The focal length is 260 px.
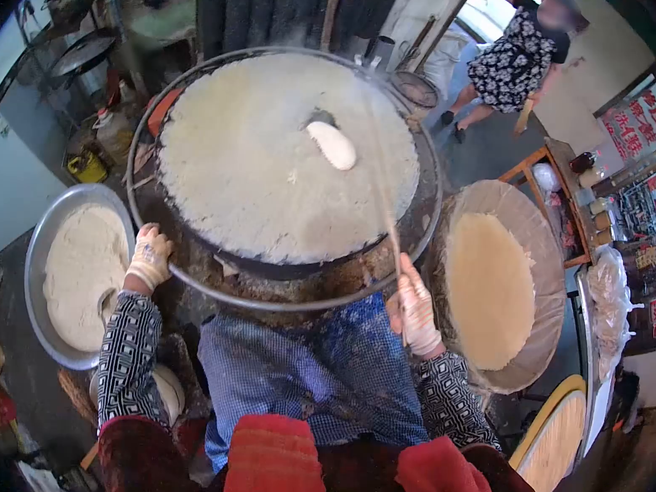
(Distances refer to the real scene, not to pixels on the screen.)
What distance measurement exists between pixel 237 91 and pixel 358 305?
0.596m

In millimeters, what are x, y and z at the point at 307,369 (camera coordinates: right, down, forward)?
(-46, 272, 524)

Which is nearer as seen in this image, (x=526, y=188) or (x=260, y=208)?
(x=260, y=208)

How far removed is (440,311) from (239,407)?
55.1 centimetres

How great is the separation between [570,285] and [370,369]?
108.8 cm

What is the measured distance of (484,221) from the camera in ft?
2.843

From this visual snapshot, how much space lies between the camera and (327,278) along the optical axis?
979mm

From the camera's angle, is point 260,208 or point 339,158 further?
point 339,158

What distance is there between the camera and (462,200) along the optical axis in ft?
2.345

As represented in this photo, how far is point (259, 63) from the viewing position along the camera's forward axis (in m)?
0.573

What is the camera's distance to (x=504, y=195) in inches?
32.10

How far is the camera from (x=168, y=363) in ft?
2.091

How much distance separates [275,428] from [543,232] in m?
1.233

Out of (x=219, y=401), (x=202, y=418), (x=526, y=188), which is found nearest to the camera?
(x=219, y=401)

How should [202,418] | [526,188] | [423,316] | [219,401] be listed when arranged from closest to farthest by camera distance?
[423,316] < [219,401] < [202,418] < [526,188]

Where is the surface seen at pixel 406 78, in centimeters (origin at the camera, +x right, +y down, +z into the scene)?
(37.7, -81.0, 101.9)

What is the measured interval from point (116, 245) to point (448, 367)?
0.902 metres

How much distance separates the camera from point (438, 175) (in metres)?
0.648

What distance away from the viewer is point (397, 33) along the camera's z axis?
0.974 metres

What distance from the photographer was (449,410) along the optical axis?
326 mm

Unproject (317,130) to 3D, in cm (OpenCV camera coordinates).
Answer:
(-2.5, -25.8, 53.9)

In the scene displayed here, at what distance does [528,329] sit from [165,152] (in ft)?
4.464
